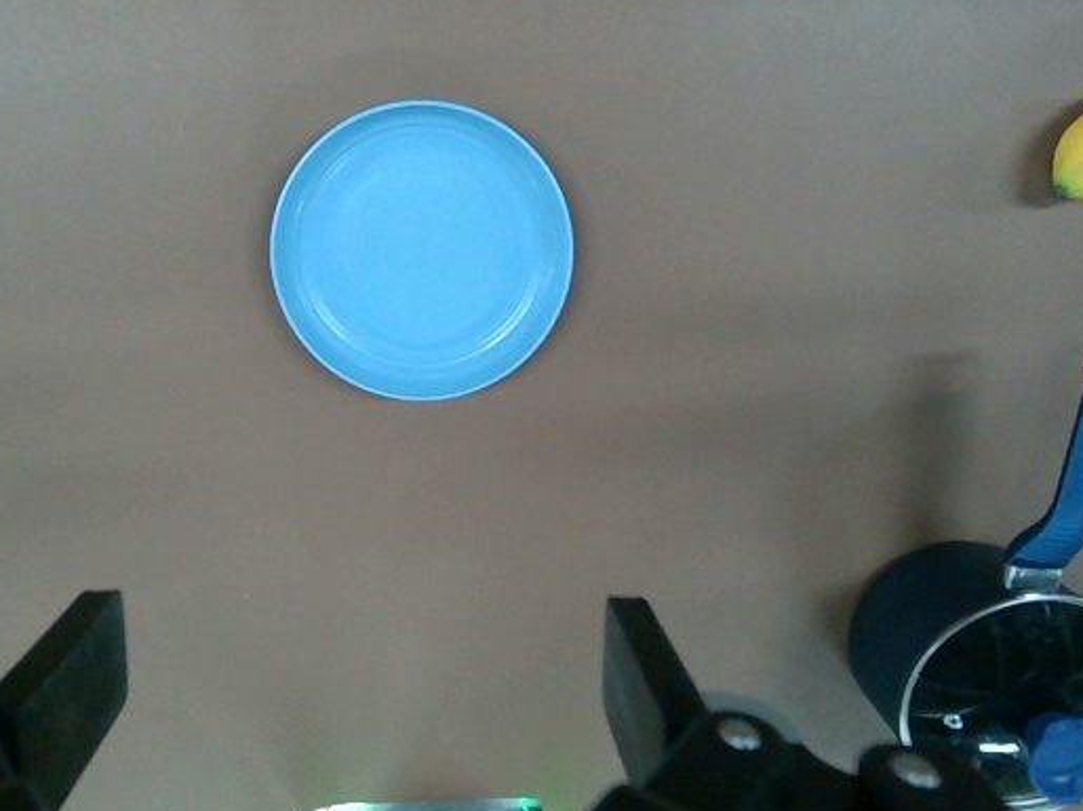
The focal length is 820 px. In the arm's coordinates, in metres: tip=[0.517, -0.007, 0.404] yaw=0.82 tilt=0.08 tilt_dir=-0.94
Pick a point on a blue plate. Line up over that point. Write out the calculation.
Blue plate: pixel (422, 251)
Spot straight below the gripper: (414, 290)
Gap right in the image ≈ 0.006 m
Gap up in the image ≈ 0.027 m
Image right, in the arm's axes = (cos(yaw), sin(yaw)) = (cos(0.82), sin(0.82)) = (0.682, 0.731)
Image up, in the arm's axes = (-sin(yaw), cos(yaw)) = (-0.731, 0.682)
Move = gap right × image right + gap up × image up = 0.006 × (0.682, 0.731) + 0.027 × (-0.731, 0.682) = (-0.016, 0.023) m
Target = tip + move = (0.517, -0.007) + (-0.016, 0.023) = (0.501, 0.016) m
Length of the move = √((-0.016)² + 0.023²) = 0.028 m
Lined up before moving (within 0.02 m)? 0.028 ≥ 0.02, so no
